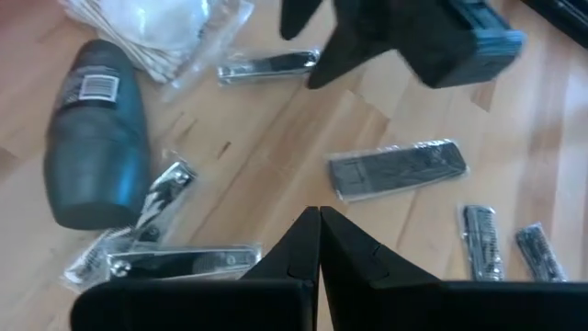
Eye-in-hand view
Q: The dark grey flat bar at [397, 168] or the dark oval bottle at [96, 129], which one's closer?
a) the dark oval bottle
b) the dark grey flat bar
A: a
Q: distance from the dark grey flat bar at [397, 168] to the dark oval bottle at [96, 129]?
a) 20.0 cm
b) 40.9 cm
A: a
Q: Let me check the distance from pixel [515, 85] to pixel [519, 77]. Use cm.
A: 1.5 cm
